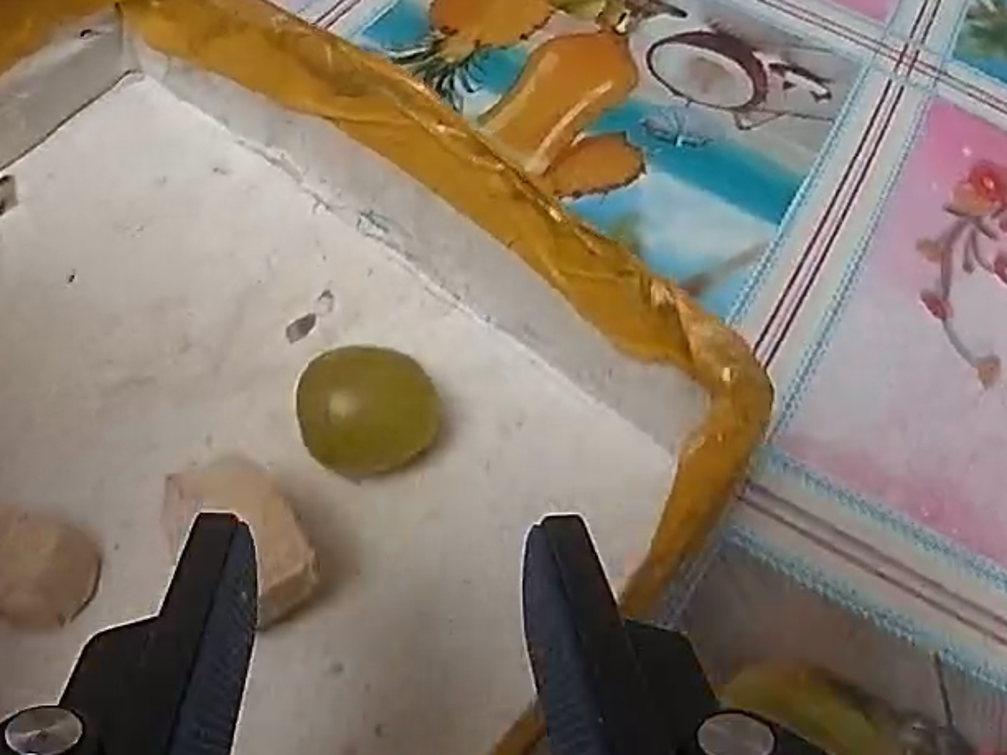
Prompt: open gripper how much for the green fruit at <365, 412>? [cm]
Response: It measures about 2.5 cm.

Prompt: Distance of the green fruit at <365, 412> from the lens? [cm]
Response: Roughly 17.8 cm from the viewpoint.

